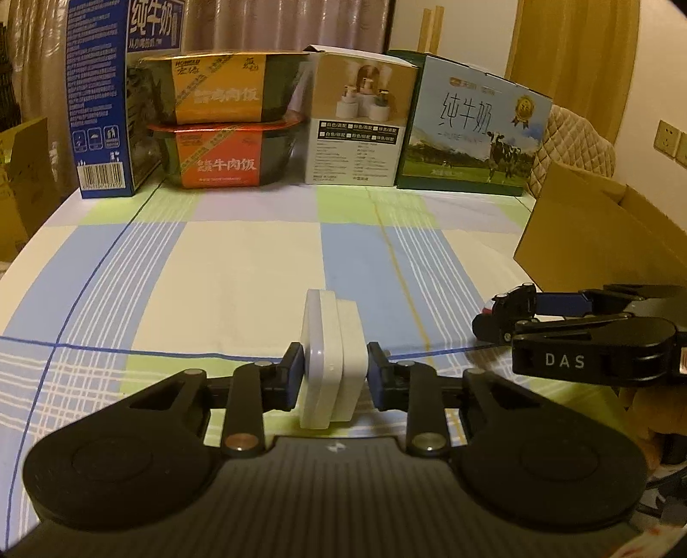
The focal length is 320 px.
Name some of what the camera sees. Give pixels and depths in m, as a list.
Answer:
- white plug adapter (332, 360): 0.127 m

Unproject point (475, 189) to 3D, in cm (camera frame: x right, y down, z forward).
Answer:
(22.9, -13.7, 48.3)

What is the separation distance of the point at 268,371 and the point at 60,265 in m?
0.289

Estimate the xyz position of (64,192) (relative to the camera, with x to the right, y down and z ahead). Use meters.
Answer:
(-1.372, -0.406, 1.152)

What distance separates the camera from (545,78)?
50.8cm

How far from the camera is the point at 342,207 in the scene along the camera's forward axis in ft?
1.253

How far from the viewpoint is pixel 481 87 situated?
37.0cm

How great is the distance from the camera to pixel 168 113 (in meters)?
0.301

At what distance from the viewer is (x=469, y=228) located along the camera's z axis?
15.24 inches

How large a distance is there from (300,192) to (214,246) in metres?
0.151

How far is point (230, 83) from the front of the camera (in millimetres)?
288

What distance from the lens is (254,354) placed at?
0.675ft

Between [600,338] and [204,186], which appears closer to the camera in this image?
[600,338]

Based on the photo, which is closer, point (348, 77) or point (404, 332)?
point (404, 332)

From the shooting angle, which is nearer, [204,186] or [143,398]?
[143,398]

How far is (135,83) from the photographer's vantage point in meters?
0.284

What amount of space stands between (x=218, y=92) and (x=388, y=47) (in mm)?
1136

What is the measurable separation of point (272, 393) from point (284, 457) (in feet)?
0.142
